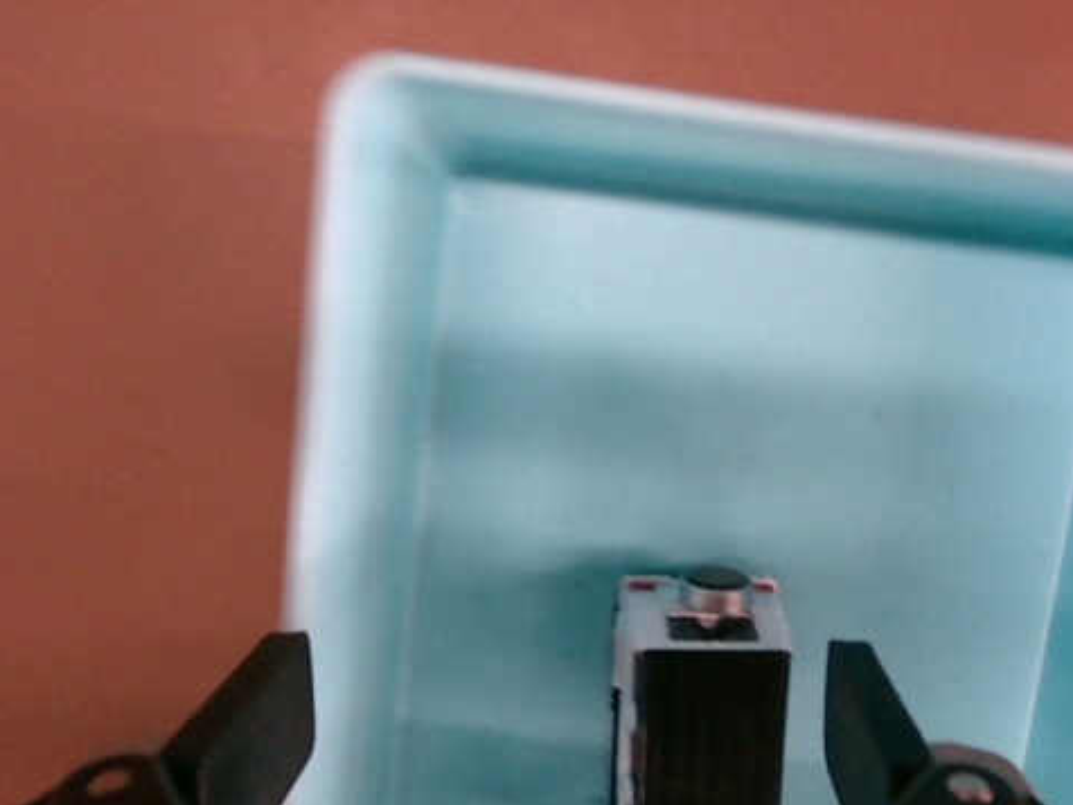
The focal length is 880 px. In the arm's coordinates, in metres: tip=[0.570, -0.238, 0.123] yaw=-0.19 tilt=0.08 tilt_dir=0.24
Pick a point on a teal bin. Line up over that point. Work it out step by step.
Teal bin: pixel (1006, 395)
Where the gripper would land: (571, 496)
Gap right in the picture ≈ 0.147 m
Gap up in the picture ≈ 0.029 m
Picture right, in the arm's axes = (cos(yaw), sin(yaw)) = (cos(-0.19), sin(-0.19)) = (0.982, -0.189)
Picture up, in the arm's axes = (-sin(yaw), cos(yaw)) = (0.189, 0.982)
Move = gap right * picture right + gap up * picture up = 0.147 * (0.982, -0.189) + 0.029 * (0.189, 0.982) = (0.150, 0.001) m
Target = tip + move = (0.570, -0.238) + (0.150, 0.001) = (0.720, -0.237) m
Distance to move = sqrt(0.150^2 + 0.001^2) = 0.150 m
Lined up before the move (within 0.02 m)? 0.150 >= 0.02, so no
